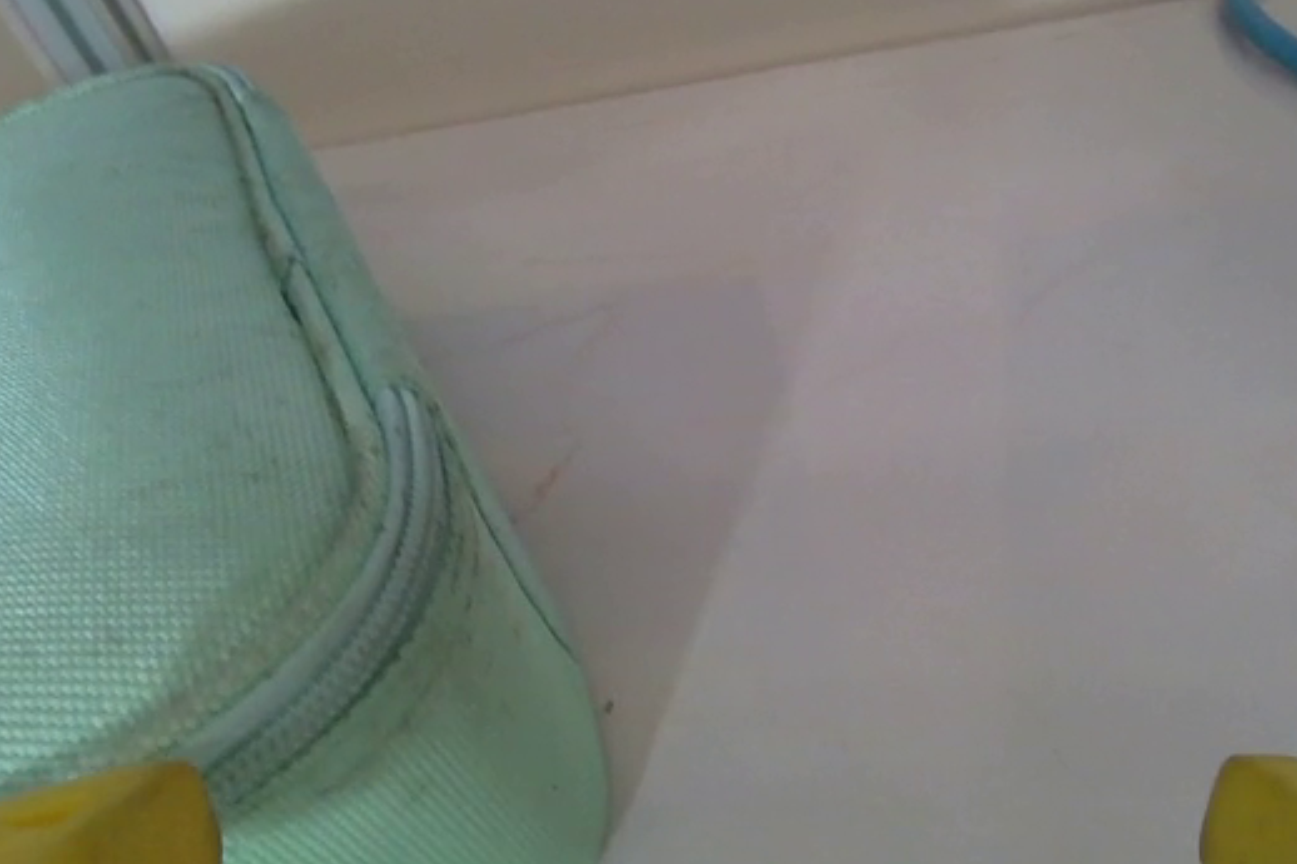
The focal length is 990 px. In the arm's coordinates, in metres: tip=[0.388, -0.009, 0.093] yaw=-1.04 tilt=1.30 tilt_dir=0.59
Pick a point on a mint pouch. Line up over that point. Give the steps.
Mint pouch: at (141, 549)
Going straight down, the gripper lands: below the picture
Error right in the picture: about -0.069 m
Error up in the picture: about 0.035 m
Picture right, in the arm's axes = (cos(yaw), sin(yaw)) = (cos(-1.04), sin(-1.04)) = (0.506, -0.862)
Picture up, in the arm's axes = (-sin(yaw), cos(yaw)) = (0.862, 0.506)
Move = error right * picture right + error up * picture up = -0.069 * (0.506, -0.862) + 0.035 * (0.862, 0.506) = (-0.005, 0.077) m
Goal = tip + move = (0.388, -0.009) + (-0.005, 0.077) = (0.383, 0.068) m
Length of the move = sqrt((-0.005)^2 + 0.077^2) = 0.077 m
Lined up to begin with (within 0.02 m)? 0.077 >= 0.02, so no
